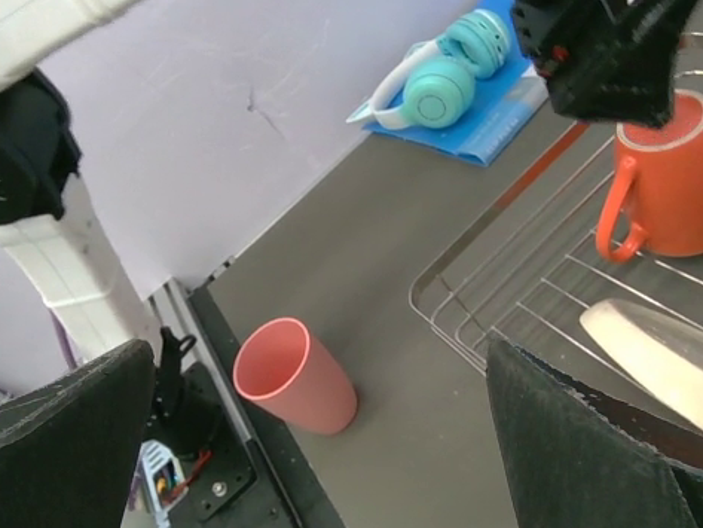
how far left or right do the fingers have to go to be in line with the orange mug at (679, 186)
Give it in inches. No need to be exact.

right: 9 inches

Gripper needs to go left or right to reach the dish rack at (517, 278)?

right

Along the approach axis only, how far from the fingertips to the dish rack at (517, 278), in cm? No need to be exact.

26 centimetres

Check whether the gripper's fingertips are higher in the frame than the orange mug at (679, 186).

no

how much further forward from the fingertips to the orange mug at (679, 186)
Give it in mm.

214 millimetres

